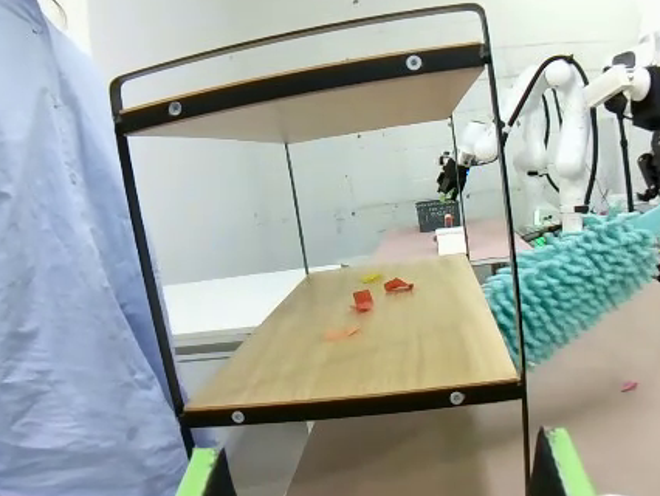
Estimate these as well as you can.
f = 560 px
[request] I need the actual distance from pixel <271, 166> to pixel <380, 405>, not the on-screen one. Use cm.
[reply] About 332 cm.
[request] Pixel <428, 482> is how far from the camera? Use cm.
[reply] About 48 cm.
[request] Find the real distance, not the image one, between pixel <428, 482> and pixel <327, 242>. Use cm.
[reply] About 314 cm.
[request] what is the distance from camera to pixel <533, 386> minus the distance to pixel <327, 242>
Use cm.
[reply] About -297 cm.
